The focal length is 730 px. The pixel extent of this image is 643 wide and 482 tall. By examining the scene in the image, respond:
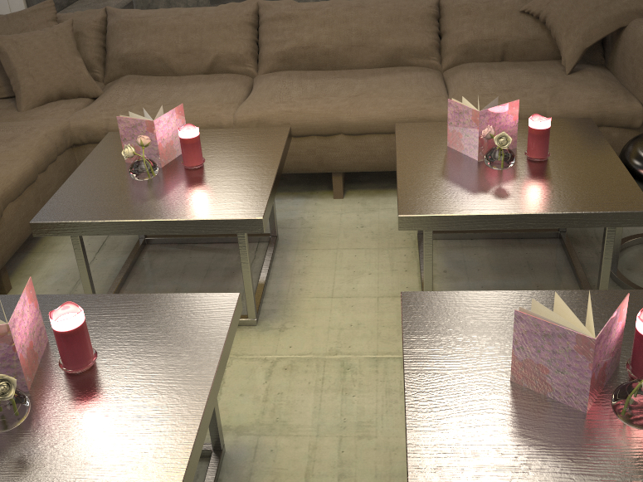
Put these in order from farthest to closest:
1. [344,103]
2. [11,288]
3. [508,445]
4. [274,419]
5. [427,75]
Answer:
1. [427,75]
2. [344,103]
3. [11,288]
4. [274,419]
5. [508,445]

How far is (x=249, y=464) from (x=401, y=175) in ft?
2.94

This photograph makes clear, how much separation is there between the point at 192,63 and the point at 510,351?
215 cm

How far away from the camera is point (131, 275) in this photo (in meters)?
2.54

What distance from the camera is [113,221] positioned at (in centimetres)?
201

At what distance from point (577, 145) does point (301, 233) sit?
1.02 meters

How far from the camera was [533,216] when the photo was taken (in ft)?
6.25

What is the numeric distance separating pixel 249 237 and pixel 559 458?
5.35 feet

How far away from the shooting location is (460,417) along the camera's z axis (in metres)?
1.31

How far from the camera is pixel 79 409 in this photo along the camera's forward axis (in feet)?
4.54

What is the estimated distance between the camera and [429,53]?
3.03m

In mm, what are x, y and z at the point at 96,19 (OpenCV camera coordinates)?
(-1001, -984, 3193)

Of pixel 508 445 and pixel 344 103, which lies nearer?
pixel 508 445

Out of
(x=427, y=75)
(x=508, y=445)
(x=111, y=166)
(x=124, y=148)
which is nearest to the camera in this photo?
(x=508, y=445)

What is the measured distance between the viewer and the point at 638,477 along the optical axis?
46.2 inches

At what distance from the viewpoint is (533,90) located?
2.71 m

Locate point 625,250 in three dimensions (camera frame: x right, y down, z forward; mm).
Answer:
(1022, 30, 2480)

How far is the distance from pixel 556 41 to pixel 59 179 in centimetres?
200

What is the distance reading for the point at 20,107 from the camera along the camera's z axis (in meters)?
2.88

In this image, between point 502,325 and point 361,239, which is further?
point 361,239

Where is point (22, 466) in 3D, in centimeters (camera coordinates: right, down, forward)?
(-50, 38, 127)

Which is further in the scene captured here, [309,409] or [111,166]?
[111,166]

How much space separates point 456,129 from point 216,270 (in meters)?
0.94
